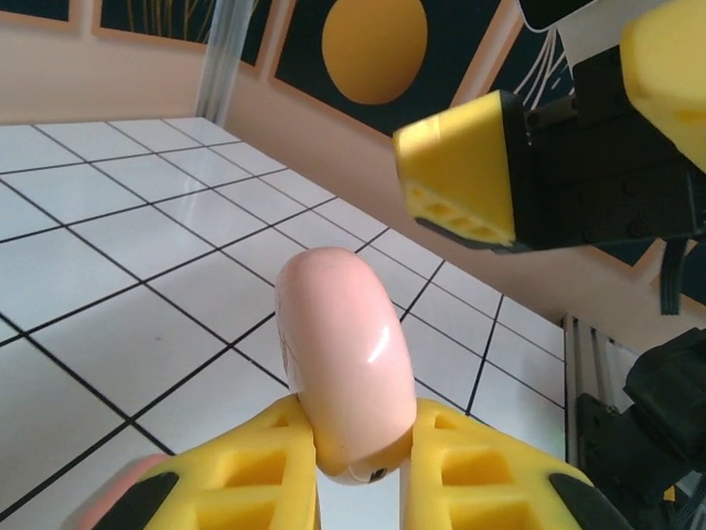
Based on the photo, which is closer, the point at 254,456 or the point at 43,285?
the point at 254,456

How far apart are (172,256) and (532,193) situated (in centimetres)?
35.4

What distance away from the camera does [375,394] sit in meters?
0.072

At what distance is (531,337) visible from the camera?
1.893ft

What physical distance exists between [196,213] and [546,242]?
1.394 ft

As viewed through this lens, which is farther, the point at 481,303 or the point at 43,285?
the point at 481,303

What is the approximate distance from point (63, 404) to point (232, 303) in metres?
0.162

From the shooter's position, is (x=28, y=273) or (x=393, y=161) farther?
(x=393, y=161)

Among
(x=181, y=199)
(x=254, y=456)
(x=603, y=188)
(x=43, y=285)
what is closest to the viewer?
(x=254, y=456)

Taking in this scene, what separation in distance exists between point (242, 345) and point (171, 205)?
22.3 centimetres

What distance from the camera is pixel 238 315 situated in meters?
0.394

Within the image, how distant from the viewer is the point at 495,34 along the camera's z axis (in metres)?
0.613

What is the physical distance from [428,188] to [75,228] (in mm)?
388

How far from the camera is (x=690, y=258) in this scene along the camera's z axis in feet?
1.962

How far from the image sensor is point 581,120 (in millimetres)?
162

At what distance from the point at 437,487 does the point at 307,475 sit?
19 millimetres

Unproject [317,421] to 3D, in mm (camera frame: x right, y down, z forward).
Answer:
(-6, 26, 73)

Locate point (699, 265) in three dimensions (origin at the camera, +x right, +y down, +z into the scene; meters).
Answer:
(0.481, -0.003, 0.595)

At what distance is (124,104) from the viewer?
26.63 inches

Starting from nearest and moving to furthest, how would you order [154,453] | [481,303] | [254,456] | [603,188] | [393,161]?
[254,456], [603,188], [154,453], [481,303], [393,161]

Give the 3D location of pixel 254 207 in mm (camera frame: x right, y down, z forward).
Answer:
(-128, -80, 577)

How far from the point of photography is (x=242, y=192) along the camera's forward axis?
596mm

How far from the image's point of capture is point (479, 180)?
0.154 meters
